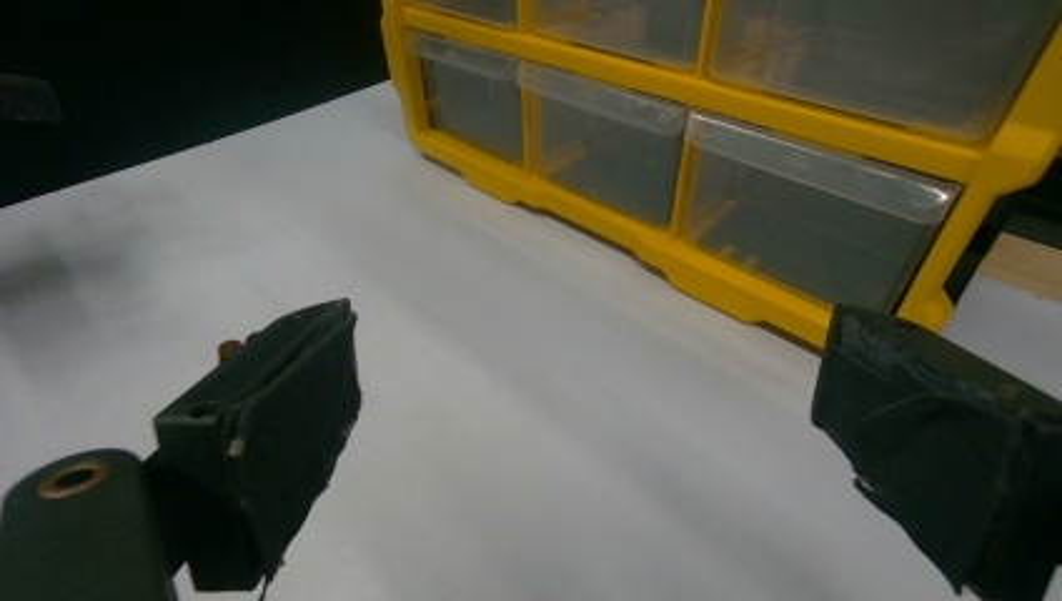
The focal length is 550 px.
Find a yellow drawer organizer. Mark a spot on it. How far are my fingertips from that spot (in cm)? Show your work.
Where the fingertips would meet: pixel (573, 331), depth: about 11.2 cm
Yellow drawer organizer: pixel (787, 143), depth: about 24.0 cm
Forward = object depth - fingertip depth = 24.0 - 11.2 = 12.8 cm
Right of the fingertips: about 10.5 cm
Down from the fingertips: about -7.6 cm
Straight-line distance = sqrt(forward^2 + right^2 + down^2) = sqrt(12.8^2 + 10.5^2 + (-7.6)^2) = 18.2 cm
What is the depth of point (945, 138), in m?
0.204
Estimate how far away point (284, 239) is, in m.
0.387
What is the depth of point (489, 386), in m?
0.280
